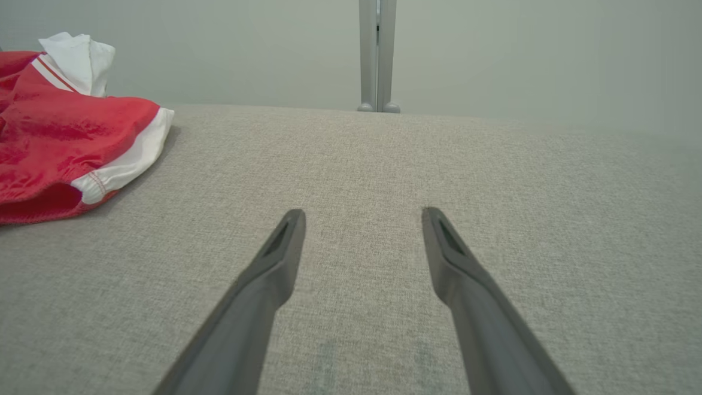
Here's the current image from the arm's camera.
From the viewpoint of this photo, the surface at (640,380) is 131mm away.
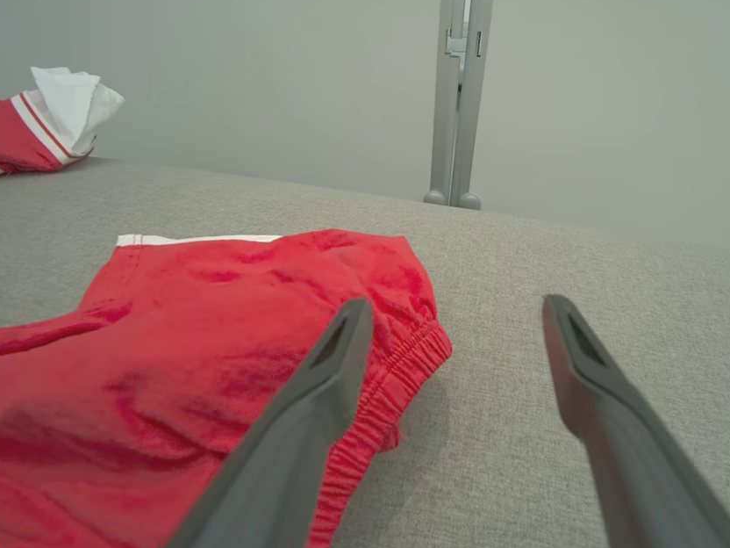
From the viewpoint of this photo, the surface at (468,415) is 209mm away.
